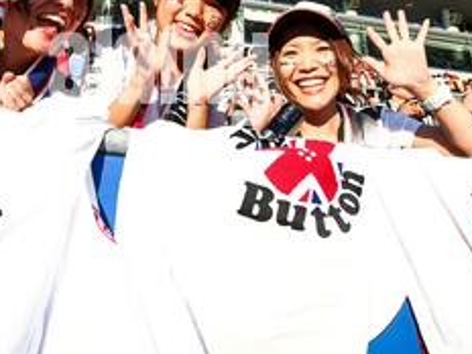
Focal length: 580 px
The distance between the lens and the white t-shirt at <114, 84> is 115.6 centimeters.
